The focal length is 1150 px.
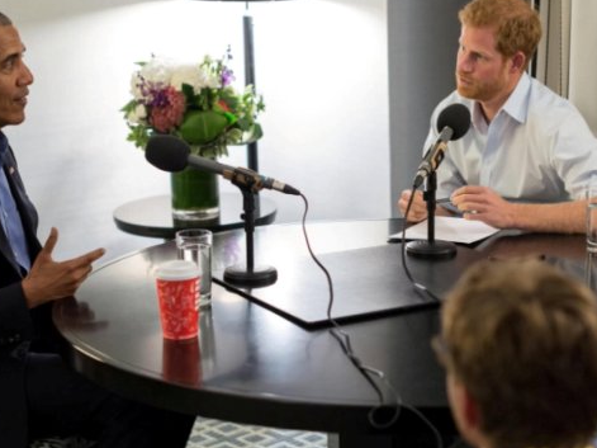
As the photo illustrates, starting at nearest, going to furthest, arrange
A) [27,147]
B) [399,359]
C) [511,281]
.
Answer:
[511,281], [399,359], [27,147]

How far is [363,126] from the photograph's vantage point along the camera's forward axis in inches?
149

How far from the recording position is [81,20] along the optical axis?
3518 mm

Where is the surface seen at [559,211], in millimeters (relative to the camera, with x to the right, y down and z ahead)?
(580, -28, 2535)

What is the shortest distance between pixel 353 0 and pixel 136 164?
0.88m

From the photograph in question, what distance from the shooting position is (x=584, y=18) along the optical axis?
10.6 feet

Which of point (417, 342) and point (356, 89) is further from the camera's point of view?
point (356, 89)

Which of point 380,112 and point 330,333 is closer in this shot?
point 330,333

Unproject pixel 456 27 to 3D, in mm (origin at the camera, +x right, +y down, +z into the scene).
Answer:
(530, -657, 3827)

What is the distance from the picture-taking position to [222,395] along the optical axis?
1.67 m

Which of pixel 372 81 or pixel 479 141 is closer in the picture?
pixel 479 141

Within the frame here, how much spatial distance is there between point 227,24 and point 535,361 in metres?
3.04

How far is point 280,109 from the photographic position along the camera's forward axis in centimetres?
403

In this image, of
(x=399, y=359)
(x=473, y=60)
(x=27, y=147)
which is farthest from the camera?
(x=27, y=147)

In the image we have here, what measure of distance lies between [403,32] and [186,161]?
1.71 metres

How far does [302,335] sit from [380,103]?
189cm

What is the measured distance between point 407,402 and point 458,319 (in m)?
0.57

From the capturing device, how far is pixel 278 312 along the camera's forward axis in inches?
80.5

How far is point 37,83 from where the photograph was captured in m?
3.45

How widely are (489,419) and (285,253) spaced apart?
1.45 metres

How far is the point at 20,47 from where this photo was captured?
2.43 metres

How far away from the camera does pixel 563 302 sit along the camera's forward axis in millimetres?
1036

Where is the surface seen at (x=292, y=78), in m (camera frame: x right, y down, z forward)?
(-0.02, -0.50, 3.98)
